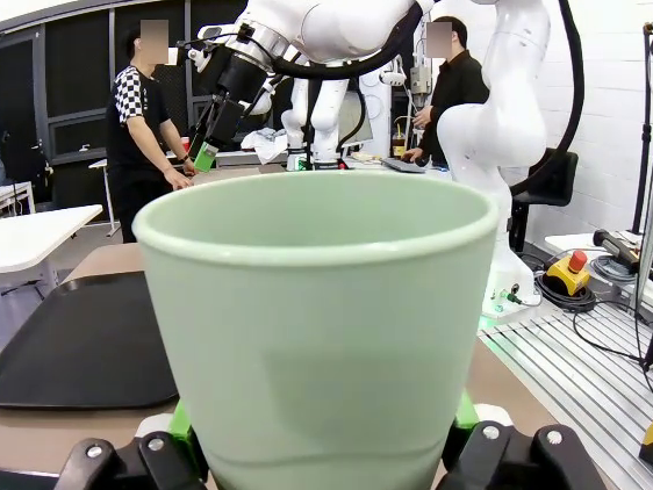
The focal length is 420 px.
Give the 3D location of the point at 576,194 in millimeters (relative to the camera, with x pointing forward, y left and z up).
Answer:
(2783, -1890, 394)

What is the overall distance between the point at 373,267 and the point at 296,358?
2.0 cm

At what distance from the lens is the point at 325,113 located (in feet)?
5.78

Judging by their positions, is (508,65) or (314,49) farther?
(508,65)

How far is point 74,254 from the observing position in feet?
11.48

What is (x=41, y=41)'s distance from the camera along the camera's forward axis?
3602 millimetres

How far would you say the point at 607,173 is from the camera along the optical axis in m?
2.47

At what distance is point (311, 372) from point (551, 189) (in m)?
2.97

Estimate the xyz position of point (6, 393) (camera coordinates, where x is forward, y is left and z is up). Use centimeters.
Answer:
(33.1, 33.7, -15.3)

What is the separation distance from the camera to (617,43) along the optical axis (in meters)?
2.16

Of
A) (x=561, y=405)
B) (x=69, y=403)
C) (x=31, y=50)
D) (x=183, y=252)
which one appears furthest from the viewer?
(x=31, y=50)

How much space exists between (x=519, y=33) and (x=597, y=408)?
0.65 m

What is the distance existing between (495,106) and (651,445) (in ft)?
1.92

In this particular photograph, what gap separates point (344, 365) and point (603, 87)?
3.24 m

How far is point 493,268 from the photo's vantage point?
0.76 m

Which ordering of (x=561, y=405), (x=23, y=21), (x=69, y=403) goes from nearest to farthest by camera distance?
(x=69, y=403) < (x=561, y=405) < (x=23, y=21)

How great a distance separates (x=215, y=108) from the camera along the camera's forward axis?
1.816ft

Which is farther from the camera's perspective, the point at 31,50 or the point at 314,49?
the point at 31,50

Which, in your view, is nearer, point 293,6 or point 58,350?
point 58,350

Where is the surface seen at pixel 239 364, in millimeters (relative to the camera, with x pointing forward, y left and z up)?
(71, 15, -21)

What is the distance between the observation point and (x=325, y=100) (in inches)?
69.09

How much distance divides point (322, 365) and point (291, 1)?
584 millimetres

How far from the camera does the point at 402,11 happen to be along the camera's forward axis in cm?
50.6
